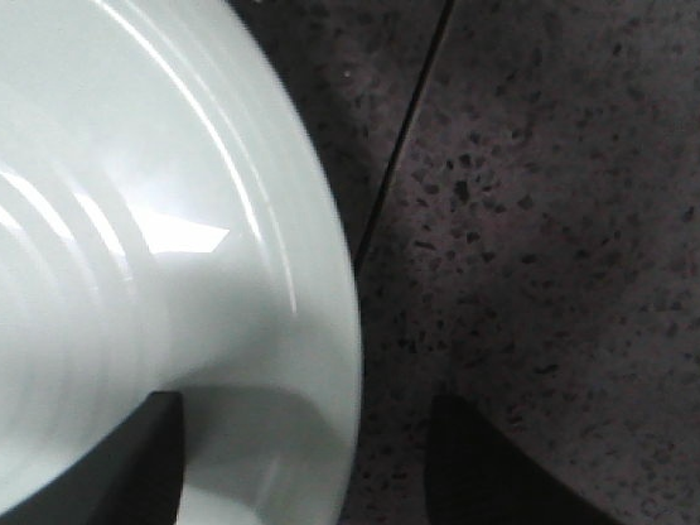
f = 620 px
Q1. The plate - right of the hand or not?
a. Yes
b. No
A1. b

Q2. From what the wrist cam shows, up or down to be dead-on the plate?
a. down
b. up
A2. b

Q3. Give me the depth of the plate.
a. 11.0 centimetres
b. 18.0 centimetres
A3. a

